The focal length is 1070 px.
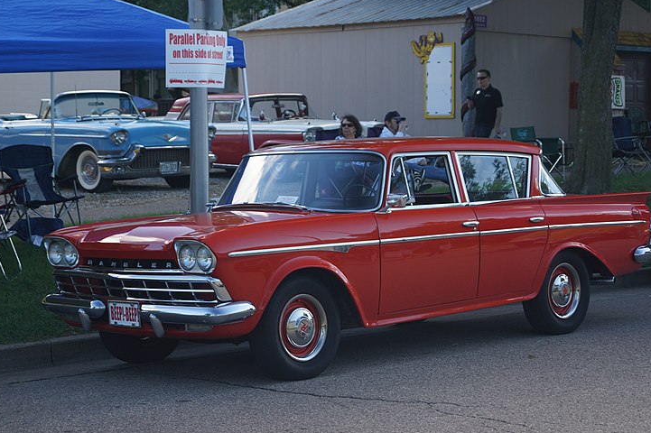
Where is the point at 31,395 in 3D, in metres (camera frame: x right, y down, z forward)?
(-1.88, 1.14, 6.86)

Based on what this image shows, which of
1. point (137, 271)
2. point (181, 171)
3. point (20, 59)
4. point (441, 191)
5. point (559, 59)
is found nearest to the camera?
point (137, 271)

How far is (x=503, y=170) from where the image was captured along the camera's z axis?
28.4 feet

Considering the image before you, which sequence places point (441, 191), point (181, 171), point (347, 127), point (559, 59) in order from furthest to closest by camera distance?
point (559, 59)
point (181, 171)
point (347, 127)
point (441, 191)

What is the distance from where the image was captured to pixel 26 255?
11.0 meters

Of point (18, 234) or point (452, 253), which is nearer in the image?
point (452, 253)

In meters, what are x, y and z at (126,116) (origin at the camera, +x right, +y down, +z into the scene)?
(-3.50, -1.76, 18.95)

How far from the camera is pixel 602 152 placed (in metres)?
16.5

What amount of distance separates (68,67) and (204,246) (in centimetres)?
431

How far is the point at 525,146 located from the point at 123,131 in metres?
10.1

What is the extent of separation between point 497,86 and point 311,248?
1821 cm

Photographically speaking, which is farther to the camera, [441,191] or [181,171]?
[181,171]

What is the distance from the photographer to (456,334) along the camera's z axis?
29.8 ft

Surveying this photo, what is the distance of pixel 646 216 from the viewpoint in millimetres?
9467

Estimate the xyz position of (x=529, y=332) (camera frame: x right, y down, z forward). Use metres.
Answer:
(1.71, 0.97, 9.01)

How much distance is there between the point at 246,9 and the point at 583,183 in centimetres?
3004

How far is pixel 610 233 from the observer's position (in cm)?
910

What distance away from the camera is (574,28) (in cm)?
2620

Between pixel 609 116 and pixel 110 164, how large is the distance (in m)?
7.95

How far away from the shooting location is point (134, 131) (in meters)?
17.8

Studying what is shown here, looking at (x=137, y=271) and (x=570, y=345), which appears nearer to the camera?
(x=137, y=271)

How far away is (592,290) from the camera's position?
12114 millimetres

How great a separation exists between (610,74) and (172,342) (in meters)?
10.6
